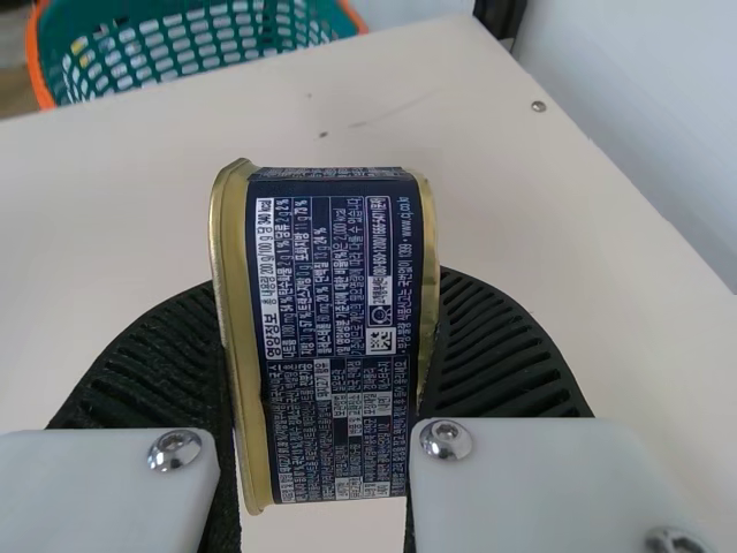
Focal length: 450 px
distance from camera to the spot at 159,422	0.07 metres.
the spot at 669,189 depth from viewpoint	0.39 metres.
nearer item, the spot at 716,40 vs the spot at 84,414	The spot at 84,414.
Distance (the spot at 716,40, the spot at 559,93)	0.15 metres.
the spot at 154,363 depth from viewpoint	0.09 metres.
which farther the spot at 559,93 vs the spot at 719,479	The spot at 559,93.
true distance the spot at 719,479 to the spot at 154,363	0.33 metres.
